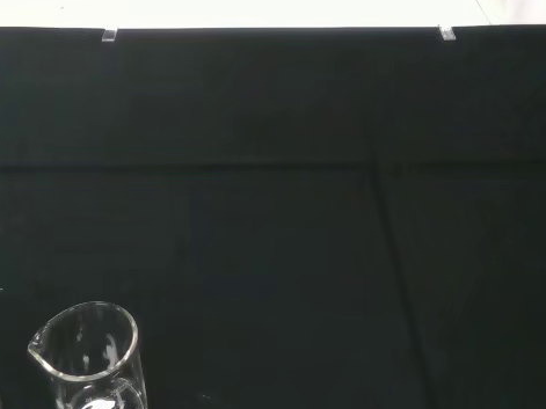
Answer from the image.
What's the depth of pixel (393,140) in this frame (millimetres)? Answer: Approx. 832 mm.
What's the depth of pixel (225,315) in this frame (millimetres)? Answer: Approx. 633 mm.
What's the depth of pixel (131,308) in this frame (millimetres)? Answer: Approx. 639 mm.
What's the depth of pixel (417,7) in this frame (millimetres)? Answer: Approx. 2436 mm.
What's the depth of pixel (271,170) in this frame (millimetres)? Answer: Approx. 787 mm.
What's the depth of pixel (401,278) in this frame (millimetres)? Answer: Approx. 670 mm.
